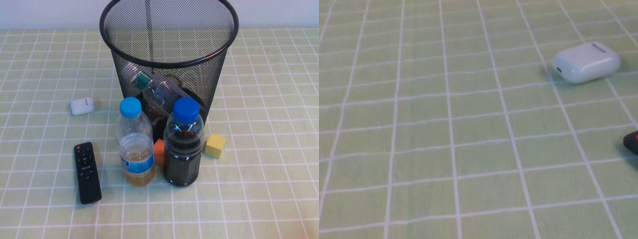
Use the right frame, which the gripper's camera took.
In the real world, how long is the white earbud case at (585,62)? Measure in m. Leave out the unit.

0.06

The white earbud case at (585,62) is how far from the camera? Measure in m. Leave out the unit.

0.42

